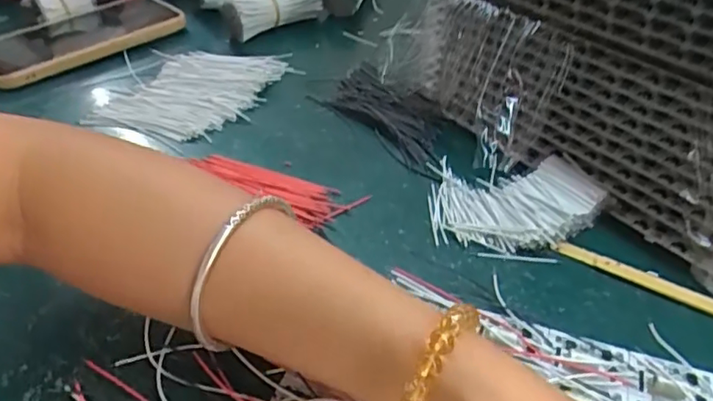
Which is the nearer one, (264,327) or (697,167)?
(264,327)

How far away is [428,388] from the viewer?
6.93 inches

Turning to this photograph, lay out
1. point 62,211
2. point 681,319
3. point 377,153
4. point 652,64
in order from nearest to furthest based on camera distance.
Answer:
point 62,211, point 681,319, point 652,64, point 377,153

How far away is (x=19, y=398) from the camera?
0.251m

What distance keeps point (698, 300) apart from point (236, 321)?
0.224 meters

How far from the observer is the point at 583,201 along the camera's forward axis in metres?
0.327

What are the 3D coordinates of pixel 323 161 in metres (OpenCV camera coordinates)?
(-0.021, -0.025, 0.376)

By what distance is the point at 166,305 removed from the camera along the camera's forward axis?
23.7cm

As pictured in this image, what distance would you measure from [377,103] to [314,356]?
0.805ft

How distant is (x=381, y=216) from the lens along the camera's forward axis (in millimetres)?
337

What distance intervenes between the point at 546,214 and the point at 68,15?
18.14 inches

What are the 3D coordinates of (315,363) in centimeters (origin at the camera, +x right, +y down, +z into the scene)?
(-1.4, 5.6, 20.2)

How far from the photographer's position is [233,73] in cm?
45.9

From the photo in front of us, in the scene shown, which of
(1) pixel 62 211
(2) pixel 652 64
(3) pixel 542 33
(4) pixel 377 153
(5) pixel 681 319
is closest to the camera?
(1) pixel 62 211

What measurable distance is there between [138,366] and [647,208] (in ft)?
0.905

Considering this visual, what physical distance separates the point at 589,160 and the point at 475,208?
0.263ft

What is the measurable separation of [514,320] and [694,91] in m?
0.150

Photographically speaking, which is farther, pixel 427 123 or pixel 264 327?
pixel 427 123

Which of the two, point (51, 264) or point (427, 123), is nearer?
point (51, 264)

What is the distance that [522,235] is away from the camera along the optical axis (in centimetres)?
31.4

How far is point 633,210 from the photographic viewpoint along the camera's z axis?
33.3cm

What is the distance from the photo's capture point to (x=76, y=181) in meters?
0.226

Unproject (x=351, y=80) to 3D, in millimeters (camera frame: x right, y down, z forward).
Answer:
(-4, -89, 437)
